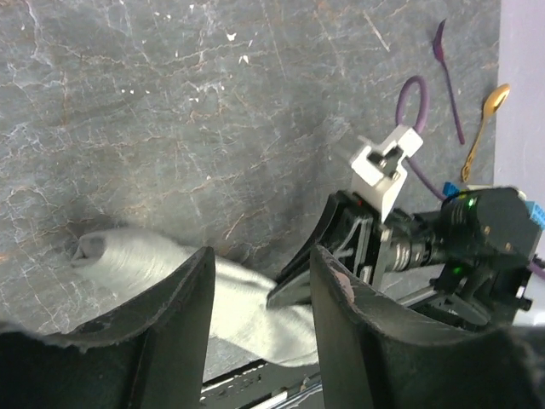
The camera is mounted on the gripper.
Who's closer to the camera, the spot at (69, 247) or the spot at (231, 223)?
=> The spot at (69, 247), I think.
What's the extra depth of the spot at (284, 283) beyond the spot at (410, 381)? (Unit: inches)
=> Looks like 11.7 inches.
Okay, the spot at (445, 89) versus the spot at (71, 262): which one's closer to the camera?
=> The spot at (71, 262).
